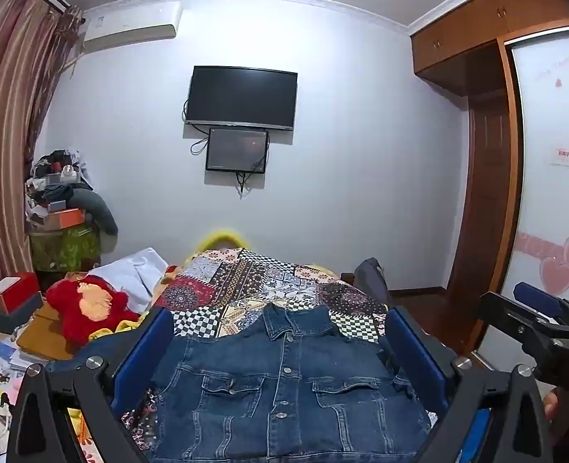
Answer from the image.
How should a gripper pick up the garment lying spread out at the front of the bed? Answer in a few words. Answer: Pinch the fabric and lift slowly.
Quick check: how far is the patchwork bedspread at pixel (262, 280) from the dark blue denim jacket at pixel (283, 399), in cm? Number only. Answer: 57.0
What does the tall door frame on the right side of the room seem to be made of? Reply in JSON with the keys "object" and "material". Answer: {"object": "door frame", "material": "wood"}
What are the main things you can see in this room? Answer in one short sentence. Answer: I can see a bed with a patterned cover, a denim garment, a red plush toy, two wall-mounted screens, an air conditioner, a curtain and wooden cabinets.
